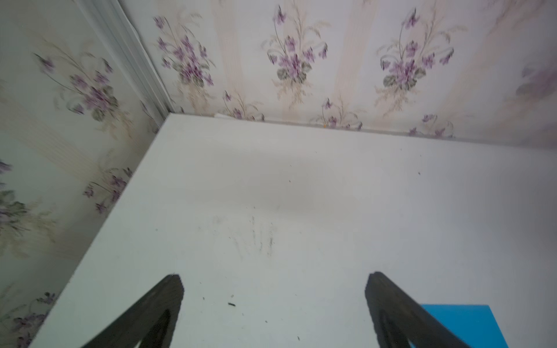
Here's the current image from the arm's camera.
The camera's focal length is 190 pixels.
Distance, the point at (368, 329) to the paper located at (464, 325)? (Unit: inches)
4.9 in
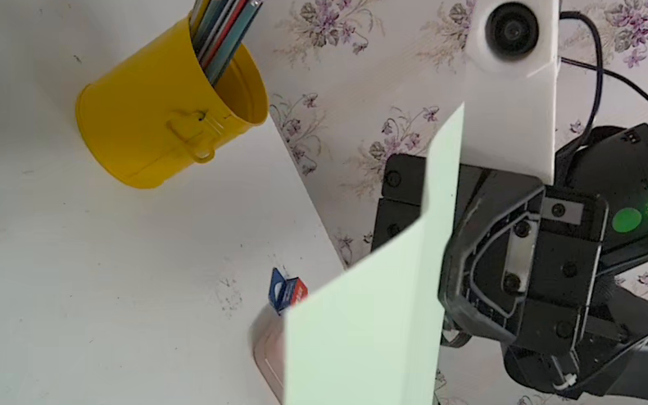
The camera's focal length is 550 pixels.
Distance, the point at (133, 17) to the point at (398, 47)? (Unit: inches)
14.6 in
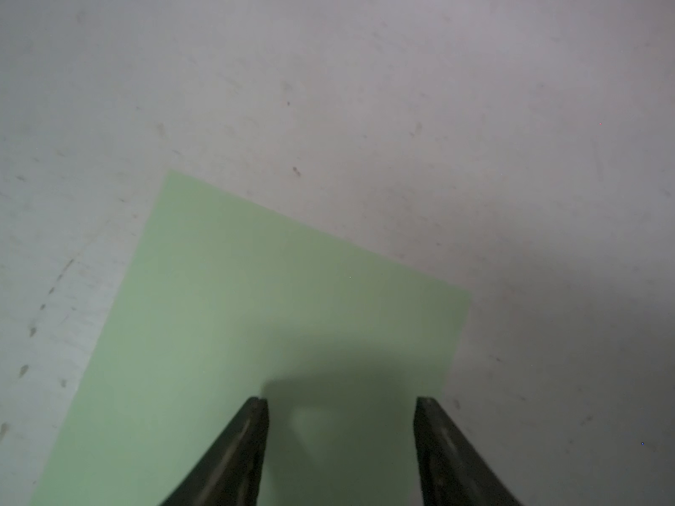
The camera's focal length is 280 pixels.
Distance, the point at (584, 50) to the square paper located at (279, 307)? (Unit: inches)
6.2 in
